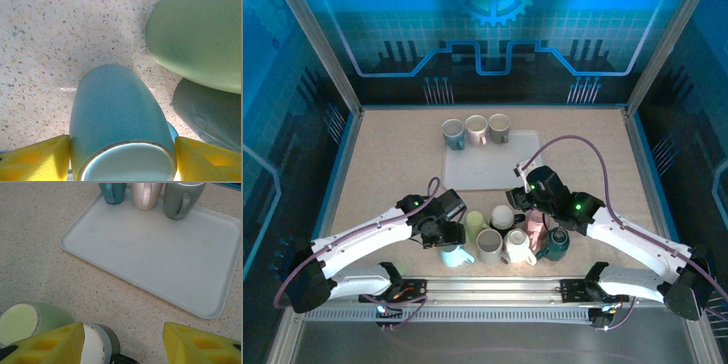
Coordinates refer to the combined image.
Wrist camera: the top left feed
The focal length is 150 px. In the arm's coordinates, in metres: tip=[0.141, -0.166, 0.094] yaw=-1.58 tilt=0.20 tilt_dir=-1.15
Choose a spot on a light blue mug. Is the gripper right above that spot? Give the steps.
Light blue mug: at (116, 124)
Spot straight below the gripper: (122, 144)
Offset right in the image ≈ -0.005 m
Offset up in the image ≈ 0.020 m
Image right, in the arm's axes = (cos(yaw), sin(yaw)) = (cos(-1.58), sin(-1.58)) = (-0.009, -1.000)
Image up, in the arm's axes = (-sin(yaw), cos(yaw)) = (1.000, -0.009)
Move = offset right * image right + offset up * image up = -0.005 * (-0.009, -1.000) + 0.020 * (1.000, -0.009) = (0.020, 0.005) m
Goal = tip + move = (0.141, -0.166) + (0.020, 0.005) = (0.161, -0.161) m
Length of the move = sqrt(0.020^2 + 0.005^2) = 0.021 m
Lined up (within 0.02 m)? 0.021 >= 0.02, so no
